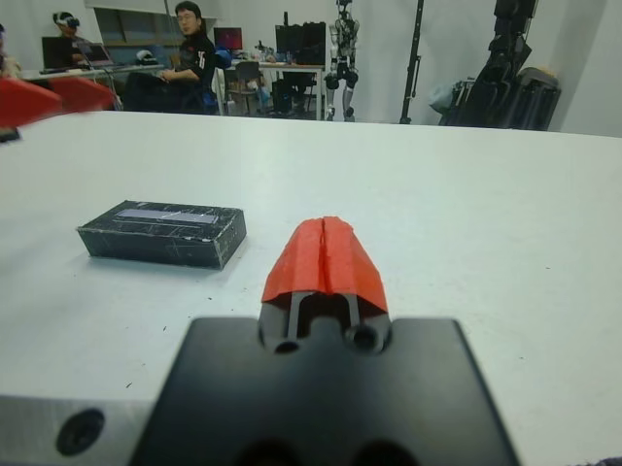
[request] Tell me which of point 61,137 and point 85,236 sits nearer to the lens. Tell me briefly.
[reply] The nearer one is point 85,236.
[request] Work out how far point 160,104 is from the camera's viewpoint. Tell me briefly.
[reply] Roughly 2265 mm.
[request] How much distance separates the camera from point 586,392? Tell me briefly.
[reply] 143 mm.
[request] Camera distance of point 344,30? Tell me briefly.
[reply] Point 344,30 sits about 2065 mm away.
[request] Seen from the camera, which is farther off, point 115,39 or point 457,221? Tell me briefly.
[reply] Point 115,39 is farther.
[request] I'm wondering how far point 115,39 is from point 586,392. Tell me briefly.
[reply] About 4406 mm.
